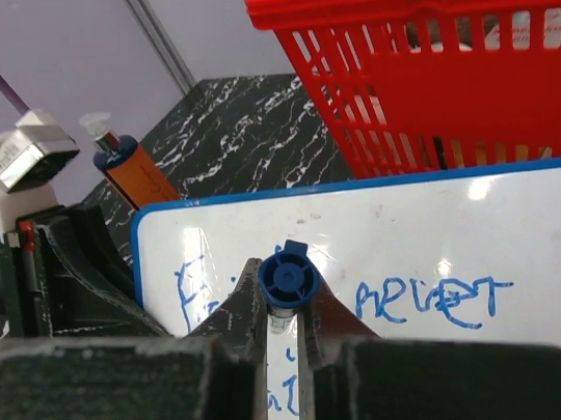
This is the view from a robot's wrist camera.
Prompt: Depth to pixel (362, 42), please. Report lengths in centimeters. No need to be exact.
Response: Around 29 centimeters.

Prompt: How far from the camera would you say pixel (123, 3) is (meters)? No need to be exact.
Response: Around 0.78 meters.

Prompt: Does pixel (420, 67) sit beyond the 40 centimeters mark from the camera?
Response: No.

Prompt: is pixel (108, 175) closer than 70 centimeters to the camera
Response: Yes.

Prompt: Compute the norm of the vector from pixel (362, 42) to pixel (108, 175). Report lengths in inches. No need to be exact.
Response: Around 13 inches.

